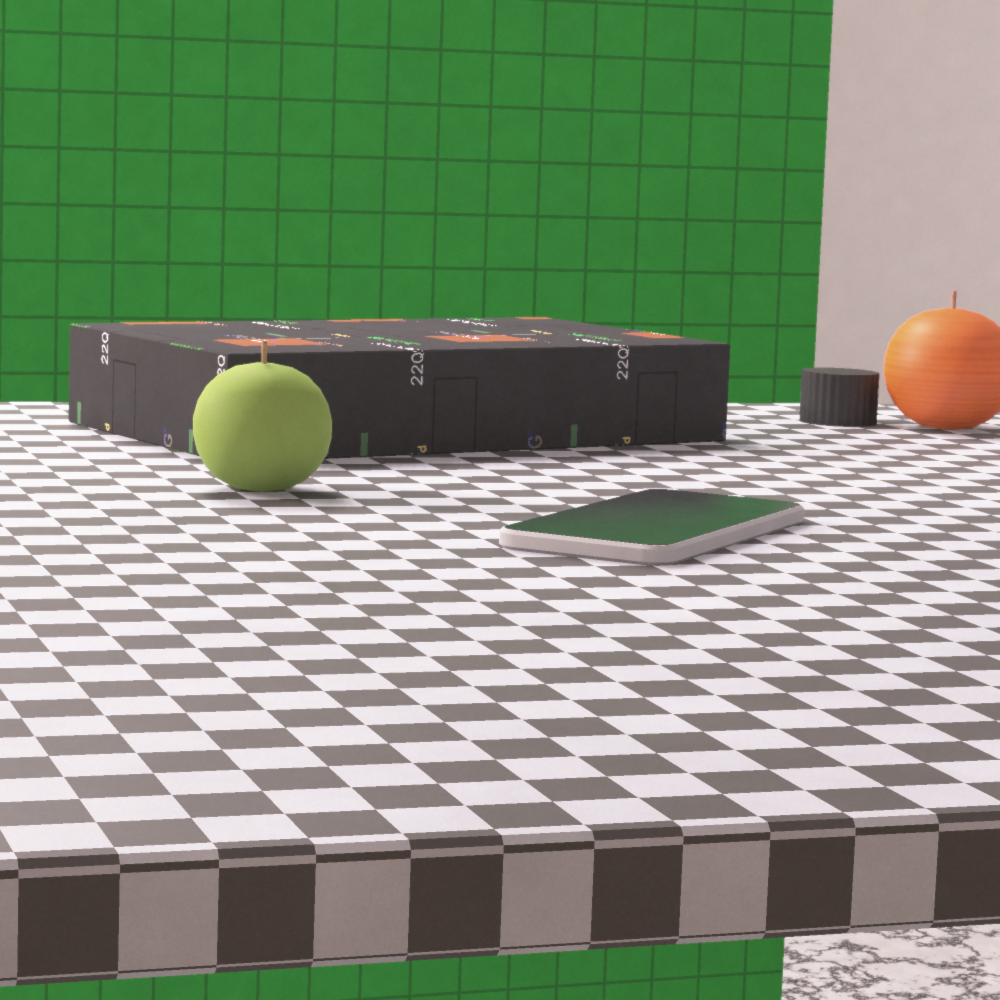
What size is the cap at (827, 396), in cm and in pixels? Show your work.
Physical size: about 4.3 cm
Edge pixels: (801, 395), (877, 399)
Size in the image = sqrt((877 - 801)^2 + (399 - 395)^2) = 76 px
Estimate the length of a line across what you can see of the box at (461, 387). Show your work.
Physical size: about 35.0 cm
Edge pixels: (69, 392), (728, 384)
Size in the image = sqrt((728 - 69)^2 + (392 - 384)^2) = 659 px
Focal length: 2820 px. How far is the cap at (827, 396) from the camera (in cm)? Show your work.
Distance = focal length * physical size / size in the image = 2820 * 4.3 / 76 = 159.6 cm
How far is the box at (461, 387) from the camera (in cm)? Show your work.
Distance = focal length * physical size / size in the image = 2820 * 35.0 / 659 = 149.8 cm
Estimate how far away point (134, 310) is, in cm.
196.2
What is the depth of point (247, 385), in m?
1.24
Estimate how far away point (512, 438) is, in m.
1.44
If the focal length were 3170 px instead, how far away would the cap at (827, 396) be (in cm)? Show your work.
Distance = focal length * physical size / size in the image = 3170 * 4.3 / 76 = 179.4 cm
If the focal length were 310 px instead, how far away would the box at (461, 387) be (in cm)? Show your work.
Distance = focal length * physical size / size in the image = 310 * 35.0 / 659 = 16.5 cm
